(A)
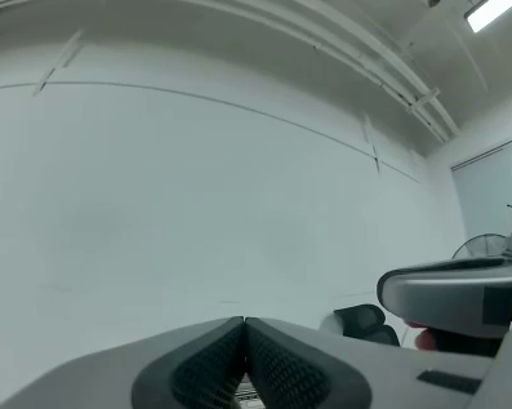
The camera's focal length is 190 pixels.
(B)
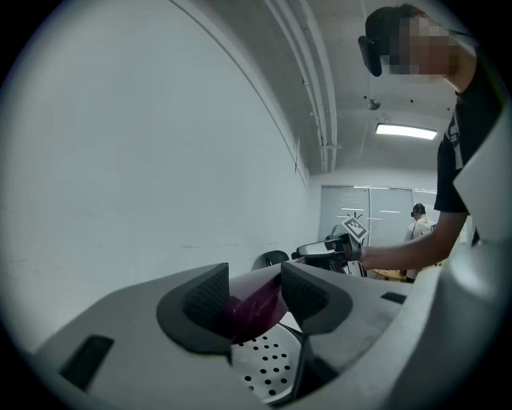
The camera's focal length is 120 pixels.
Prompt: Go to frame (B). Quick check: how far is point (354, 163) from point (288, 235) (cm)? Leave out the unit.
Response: 259.8

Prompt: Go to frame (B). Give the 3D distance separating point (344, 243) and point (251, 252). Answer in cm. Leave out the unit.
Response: 63.7

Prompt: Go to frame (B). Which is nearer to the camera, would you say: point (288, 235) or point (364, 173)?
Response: point (288, 235)

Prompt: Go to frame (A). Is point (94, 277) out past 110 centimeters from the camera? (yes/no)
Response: No

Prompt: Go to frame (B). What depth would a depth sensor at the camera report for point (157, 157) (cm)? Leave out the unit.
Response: 30.1

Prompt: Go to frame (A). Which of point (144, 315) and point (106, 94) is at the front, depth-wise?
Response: point (144, 315)

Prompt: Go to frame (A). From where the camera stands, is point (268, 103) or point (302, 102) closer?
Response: point (268, 103)

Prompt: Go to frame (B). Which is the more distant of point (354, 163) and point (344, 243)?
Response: point (354, 163)

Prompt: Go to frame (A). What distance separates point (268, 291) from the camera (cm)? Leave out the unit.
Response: 84.6

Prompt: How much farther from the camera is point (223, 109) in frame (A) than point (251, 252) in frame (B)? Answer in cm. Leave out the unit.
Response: 31.7

